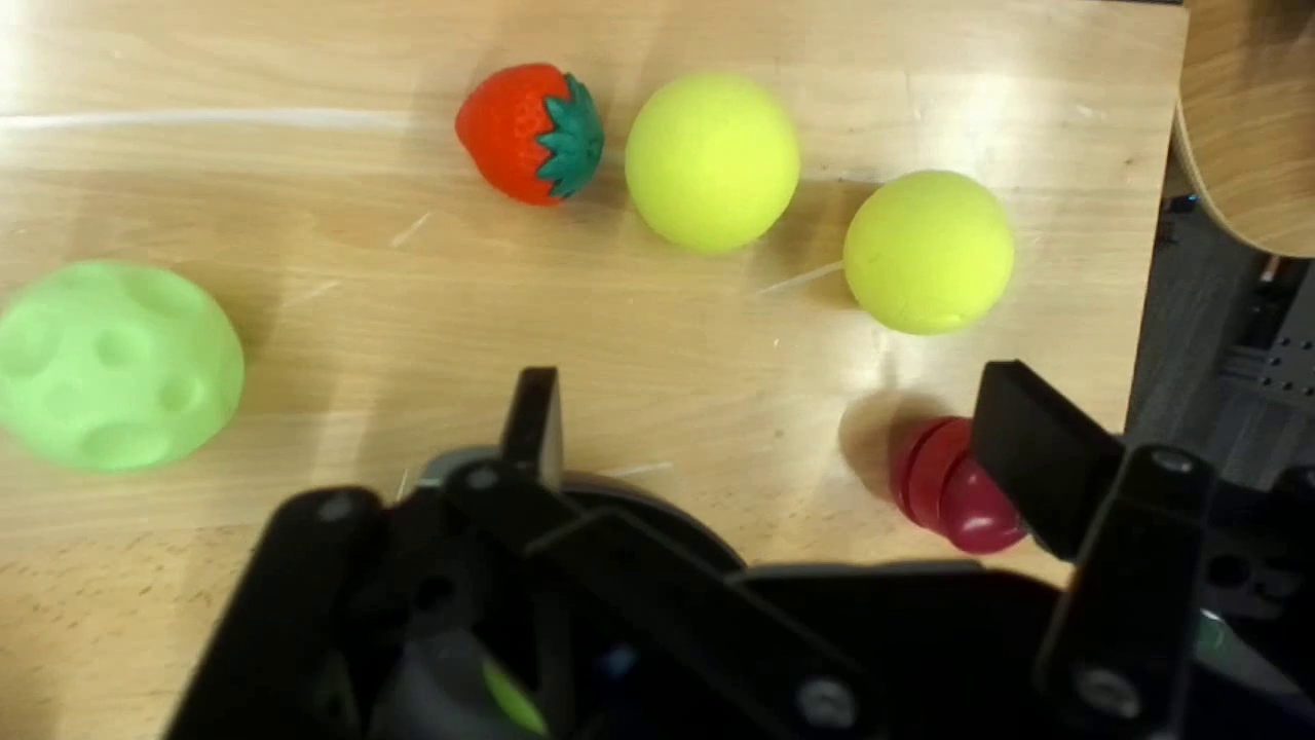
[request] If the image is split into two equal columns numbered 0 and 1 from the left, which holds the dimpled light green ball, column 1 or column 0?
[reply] column 0
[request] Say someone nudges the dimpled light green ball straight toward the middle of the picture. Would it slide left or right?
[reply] right
